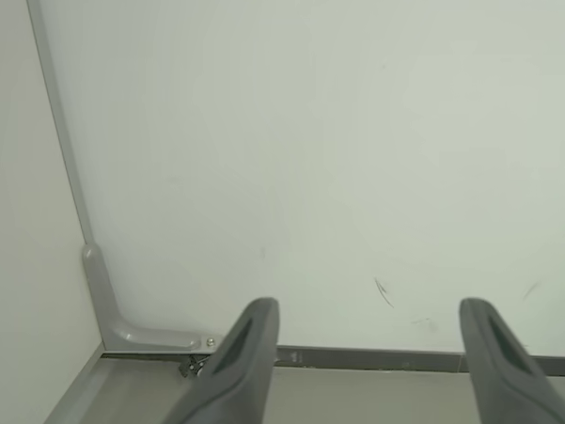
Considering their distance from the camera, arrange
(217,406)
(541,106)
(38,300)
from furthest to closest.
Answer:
1. (38,300)
2. (541,106)
3. (217,406)

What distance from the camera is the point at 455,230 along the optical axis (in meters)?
0.742

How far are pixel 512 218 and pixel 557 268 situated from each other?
0.134 meters

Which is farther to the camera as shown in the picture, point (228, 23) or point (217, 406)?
point (228, 23)

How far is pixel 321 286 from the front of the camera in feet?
2.723

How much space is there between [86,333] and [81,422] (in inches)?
5.83

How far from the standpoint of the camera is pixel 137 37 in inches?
29.42

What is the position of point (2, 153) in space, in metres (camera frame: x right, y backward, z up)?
(-0.359, -0.684, 0.072)

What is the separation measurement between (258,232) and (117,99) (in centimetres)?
29.1

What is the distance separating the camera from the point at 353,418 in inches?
29.59

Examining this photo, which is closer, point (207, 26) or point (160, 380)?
point (207, 26)

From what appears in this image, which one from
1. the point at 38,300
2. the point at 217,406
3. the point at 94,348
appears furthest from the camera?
the point at 94,348

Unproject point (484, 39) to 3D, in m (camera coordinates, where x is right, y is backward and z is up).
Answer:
(0.285, -0.637, 0.247)

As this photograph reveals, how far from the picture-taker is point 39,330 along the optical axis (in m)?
0.722

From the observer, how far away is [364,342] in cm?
85.8

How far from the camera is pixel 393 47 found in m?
0.671

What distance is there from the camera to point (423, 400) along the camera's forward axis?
2.539 ft

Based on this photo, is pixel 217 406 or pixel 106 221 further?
pixel 106 221

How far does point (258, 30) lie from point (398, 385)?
0.644m

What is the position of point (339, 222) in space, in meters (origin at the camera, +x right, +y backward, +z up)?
(0.098, -0.779, -0.017)

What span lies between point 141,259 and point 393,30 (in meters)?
0.570

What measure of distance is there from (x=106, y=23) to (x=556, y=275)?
821 millimetres

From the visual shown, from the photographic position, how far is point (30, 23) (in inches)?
29.72
